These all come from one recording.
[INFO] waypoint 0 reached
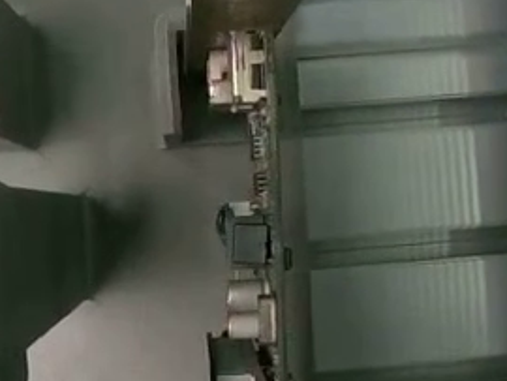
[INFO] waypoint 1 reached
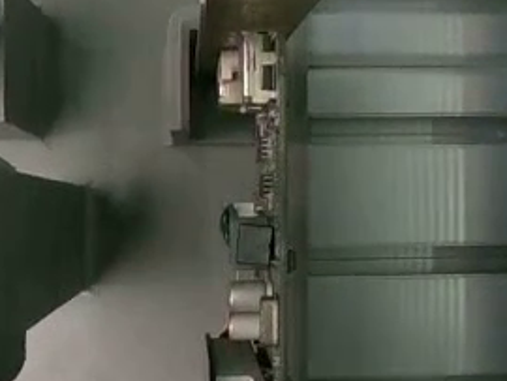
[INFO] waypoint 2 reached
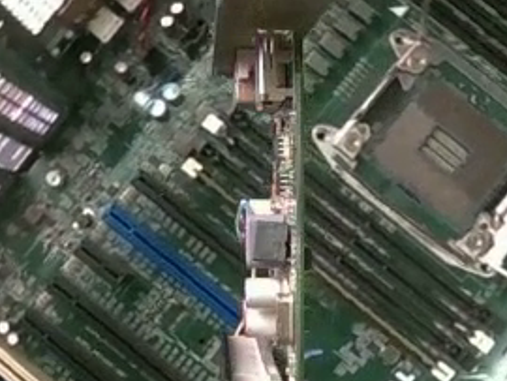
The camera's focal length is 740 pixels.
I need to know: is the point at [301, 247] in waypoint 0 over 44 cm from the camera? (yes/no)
no
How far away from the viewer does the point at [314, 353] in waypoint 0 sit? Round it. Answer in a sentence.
From the lens, the point at [314, 353] in waypoint 0 is about 22 cm away.
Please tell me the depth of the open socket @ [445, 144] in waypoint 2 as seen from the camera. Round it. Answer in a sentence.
The photo places the open socket @ [445, 144] in waypoint 2 at a depth of 33 cm.
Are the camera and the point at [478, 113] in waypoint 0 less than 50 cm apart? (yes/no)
yes
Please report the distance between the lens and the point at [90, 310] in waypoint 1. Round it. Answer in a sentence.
The camera sees the point at [90, 310] in waypoint 1 at a depth of 22 cm.
